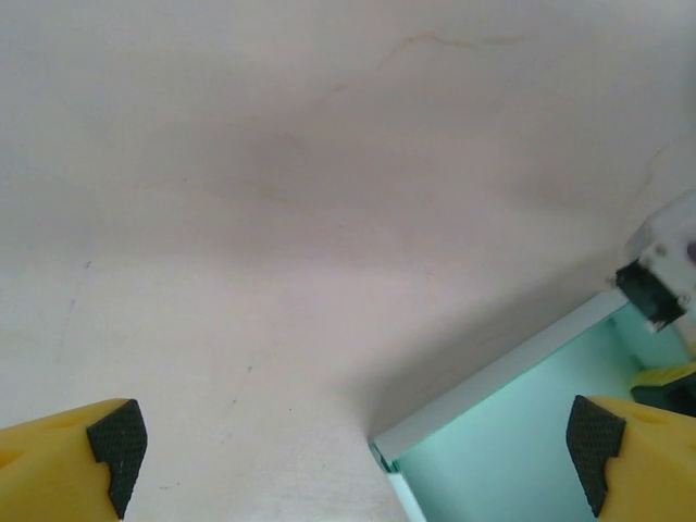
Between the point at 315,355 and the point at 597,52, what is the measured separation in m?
0.237

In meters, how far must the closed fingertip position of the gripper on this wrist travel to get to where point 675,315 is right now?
0.118

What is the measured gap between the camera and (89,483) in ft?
0.252

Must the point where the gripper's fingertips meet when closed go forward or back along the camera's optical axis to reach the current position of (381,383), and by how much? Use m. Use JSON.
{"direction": "forward", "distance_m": 0.116}

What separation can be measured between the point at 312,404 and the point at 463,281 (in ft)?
0.321

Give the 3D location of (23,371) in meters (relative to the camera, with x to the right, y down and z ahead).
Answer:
(-0.145, 0.050, 0.189)

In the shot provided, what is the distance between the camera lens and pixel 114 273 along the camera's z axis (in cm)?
19.9

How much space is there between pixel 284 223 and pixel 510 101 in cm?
14.3

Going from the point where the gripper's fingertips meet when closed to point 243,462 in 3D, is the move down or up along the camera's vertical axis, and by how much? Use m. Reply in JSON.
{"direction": "down", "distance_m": 0.059}

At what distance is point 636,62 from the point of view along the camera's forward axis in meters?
0.252

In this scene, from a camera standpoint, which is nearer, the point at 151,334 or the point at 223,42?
the point at 151,334

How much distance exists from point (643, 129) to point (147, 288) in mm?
285

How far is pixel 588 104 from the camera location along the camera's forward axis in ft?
0.800

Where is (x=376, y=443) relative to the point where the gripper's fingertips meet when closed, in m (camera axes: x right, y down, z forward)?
(0.012, 0.053, 0.112)

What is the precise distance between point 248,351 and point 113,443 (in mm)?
119

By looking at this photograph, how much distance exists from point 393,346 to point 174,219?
12.3 cm

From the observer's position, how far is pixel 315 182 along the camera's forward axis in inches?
8.55

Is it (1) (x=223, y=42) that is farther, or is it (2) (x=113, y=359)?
(1) (x=223, y=42)

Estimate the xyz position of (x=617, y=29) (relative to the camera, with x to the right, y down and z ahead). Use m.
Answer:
(0.160, -0.137, 0.252)

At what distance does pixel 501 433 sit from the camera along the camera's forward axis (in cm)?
21.4

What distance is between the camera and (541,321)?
0.736ft

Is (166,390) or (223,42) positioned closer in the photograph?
(166,390)

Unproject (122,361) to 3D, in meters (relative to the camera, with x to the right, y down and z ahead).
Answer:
(-0.104, 0.047, 0.195)

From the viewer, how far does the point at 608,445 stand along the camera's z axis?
0.080 m

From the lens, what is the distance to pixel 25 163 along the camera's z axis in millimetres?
199
